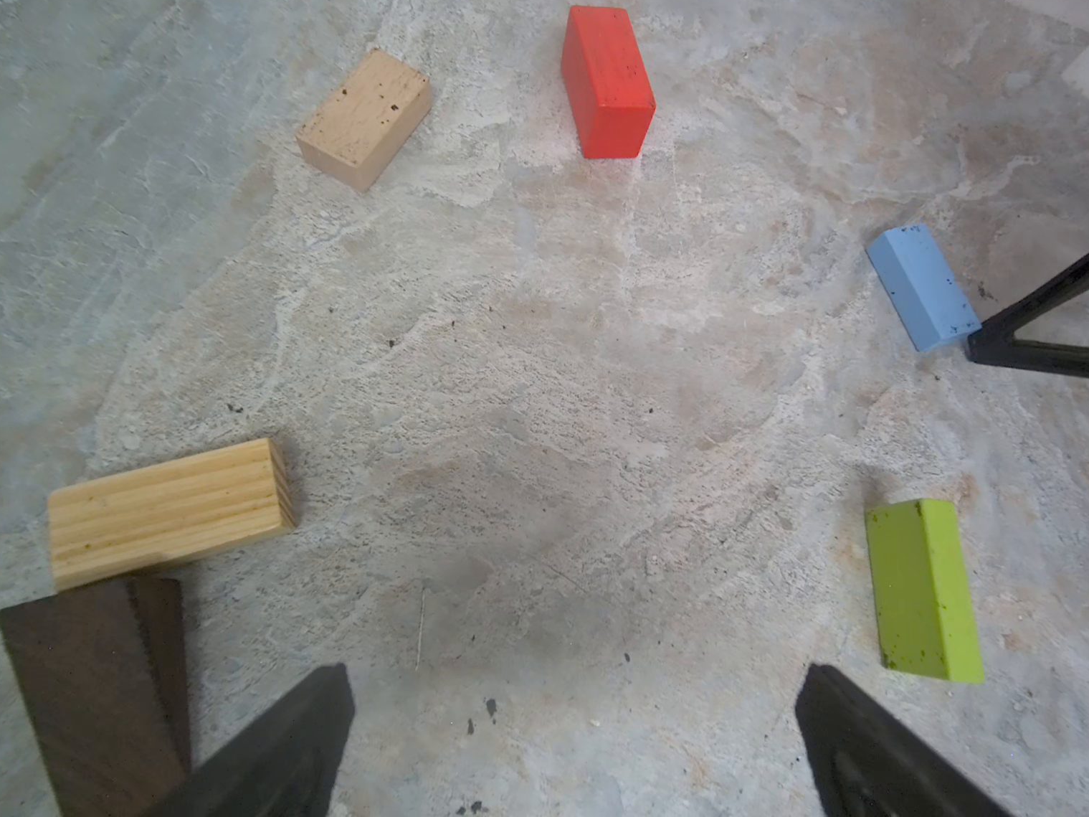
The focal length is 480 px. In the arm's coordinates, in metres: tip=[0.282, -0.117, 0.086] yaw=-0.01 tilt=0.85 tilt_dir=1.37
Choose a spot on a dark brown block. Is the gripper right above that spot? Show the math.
Dark brown block: at (87, 700)
Going straight down, the gripper lands at: (523, 658)
Gap right in the picture ≈ -0.120 m
Gap up in the picture ≈ -0.006 m
Picture right, in the arm's axes = (cos(yaw), sin(yaw)) = (cos(-0.01), sin(-0.01)) = (1.000, -0.010)
Picture up, in the arm's axes = (-sin(yaw), cos(yaw)) = (0.010, 1.000)
Move = gap right · picture right + gap up · picture up = -0.120 · (1.000, -0.010) + (-0.006) · (0.010, 1.000) = (-0.120, -0.005) m
New position = tip + move = (0.282, -0.117) + (-0.120, -0.005) = (0.162, -0.122) m
Distance to move = √((-0.120)² + (-0.005)²) = 0.120 m
Lined up (within 0.02 m)? 0.120 ≥ 0.02, so no
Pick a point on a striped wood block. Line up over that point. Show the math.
Striped wood block: at (163, 510)
Going straight down, the gripper lands at: (523, 658)
Gap right in the picture ≈ -0.114 m
Gap up in the picture ≈ 0.043 m
Picture right, in the arm's axes = (cos(yaw), sin(yaw)) = (cos(-0.01), sin(-0.01)) = (1.000, -0.010)
Picture up, in the arm's axes = (-sin(yaw), cos(yaw)) = (0.010, 1.000)
Move = gap right · picture right + gap up · picture up = -0.114 · (1.000, -0.010) + 0.043 · (0.010, 1.000) = (-0.114, 0.044) m
New position = tip + move = (0.282, -0.117) + (-0.114, 0.044) = (0.168, -0.073) m
Distance to move = √((-0.114)² + 0.044²) = 0.122 m
Lined up before moving (within 0.02 m)? 0.122 ≥ 0.02, so no
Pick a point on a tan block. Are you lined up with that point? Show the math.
Tan block: at (363, 115)
Going straight down, the gripper lands at: (523, 658)
Gap right in the picture ≈ -0.077 m
Gap up in the picture ≈ 0.202 m
Picture right, in the arm's axes = (cos(yaw), sin(yaw)) = (cos(-0.01), sin(-0.01)) = (1.000, -0.010)
Picture up, in the arm's axes = (-sin(yaw), cos(yaw)) = (0.010, 1.000)
Move = gap right · picture right + gap up · picture up = -0.077 · (1.000, -0.010) + 0.202 · (0.010, 1.000) = (-0.075, 0.203) m
New position = tip + move = (0.282, -0.117) + (-0.075, 0.203) = (0.207, 0.086) m
Distance to move = √((-0.075)² + 0.203²) = 0.216 m
Lined up (within 0.02 m)? 0.216 ≥ 0.02, so no
